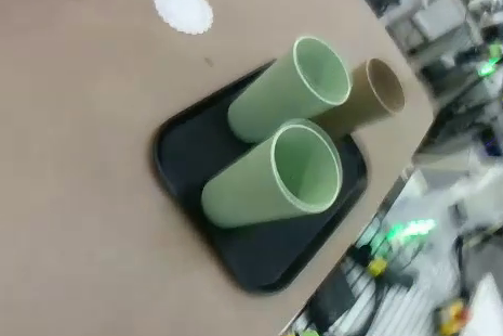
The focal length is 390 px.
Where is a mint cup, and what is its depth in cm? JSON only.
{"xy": [303, 152], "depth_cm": 40.2}
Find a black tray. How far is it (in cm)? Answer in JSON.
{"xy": [264, 256], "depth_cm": 49.8}
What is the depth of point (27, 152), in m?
0.39
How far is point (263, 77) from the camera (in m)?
0.44
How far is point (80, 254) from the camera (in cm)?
39.6
